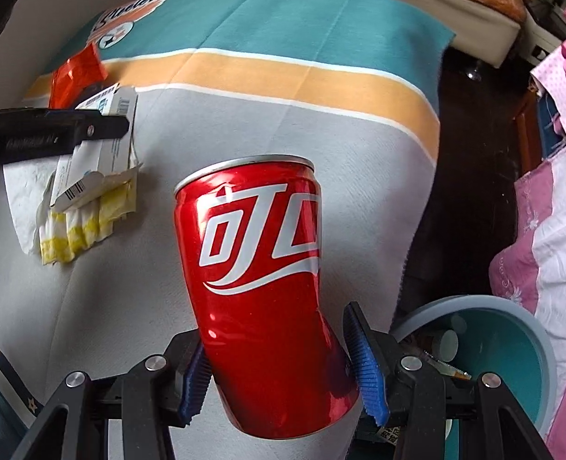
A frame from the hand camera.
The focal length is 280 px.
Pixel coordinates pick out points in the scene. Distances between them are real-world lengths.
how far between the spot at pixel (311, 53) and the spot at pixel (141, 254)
0.210 meters
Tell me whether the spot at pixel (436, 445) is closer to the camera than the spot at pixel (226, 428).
Yes
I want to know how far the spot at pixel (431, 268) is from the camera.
0.641 meters
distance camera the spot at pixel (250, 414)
0.079 meters
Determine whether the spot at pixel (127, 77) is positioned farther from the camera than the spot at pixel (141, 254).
Yes
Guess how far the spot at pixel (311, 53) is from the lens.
0.211 meters
